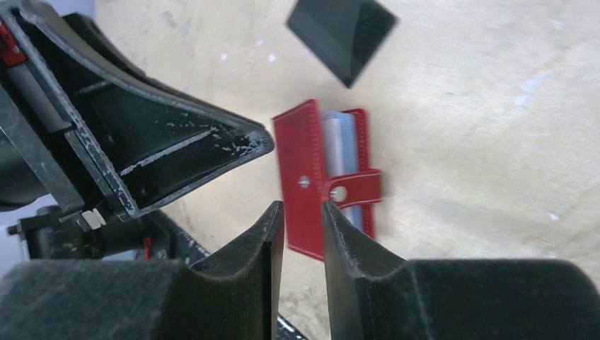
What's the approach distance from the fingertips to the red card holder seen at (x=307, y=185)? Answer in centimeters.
Still 4 cm.

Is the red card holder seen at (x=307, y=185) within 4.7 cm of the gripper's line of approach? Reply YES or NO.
YES

